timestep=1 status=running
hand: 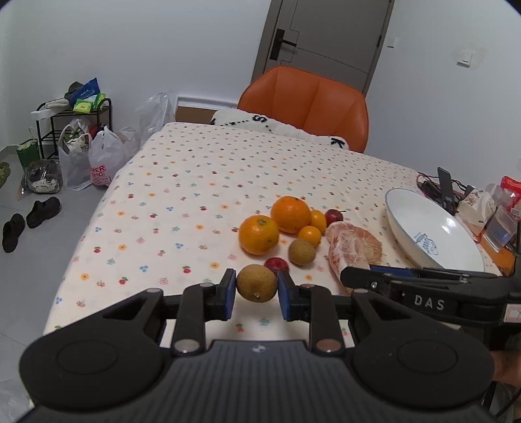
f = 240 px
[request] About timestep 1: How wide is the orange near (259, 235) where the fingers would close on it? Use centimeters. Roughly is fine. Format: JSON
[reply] {"value_cm": 4}
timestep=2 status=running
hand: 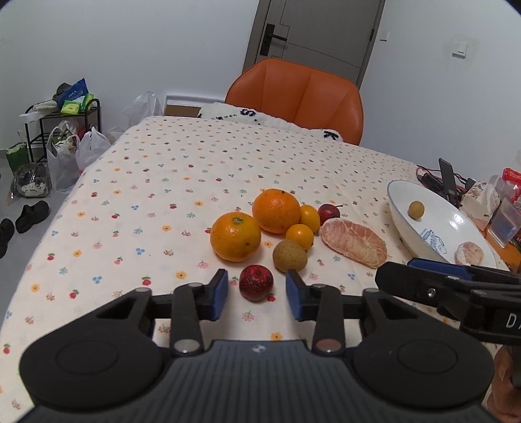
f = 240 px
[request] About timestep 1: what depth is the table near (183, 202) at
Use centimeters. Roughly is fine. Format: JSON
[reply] {"value_cm": 27}
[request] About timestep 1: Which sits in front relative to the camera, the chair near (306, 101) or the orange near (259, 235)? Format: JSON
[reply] {"value": "orange"}
